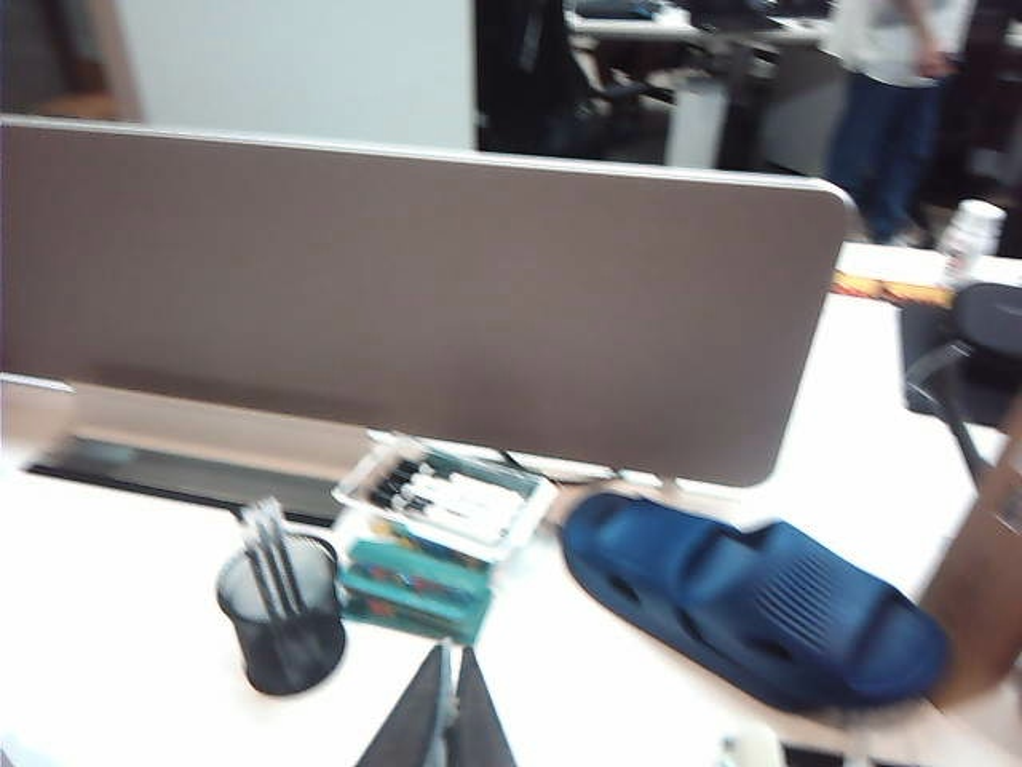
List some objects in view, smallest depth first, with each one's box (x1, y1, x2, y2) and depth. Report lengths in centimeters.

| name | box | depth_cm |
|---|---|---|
| brown cardboard box | [921, 399, 1022, 706] | 52.0 |
| blue slipper | [562, 494, 947, 711] | 53.6 |
| black mesh pen holder | [217, 535, 347, 695] | 54.9 |
| teal box | [340, 540, 492, 644] | 63.2 |
| clear plastic tray | [332, 436, 557, 564] | 64.7 |
| gray desk divider | [2, 117, 846, 486] | 64.8 |
| white bottle | [937, 200, 1006, 289] | 107.4 |

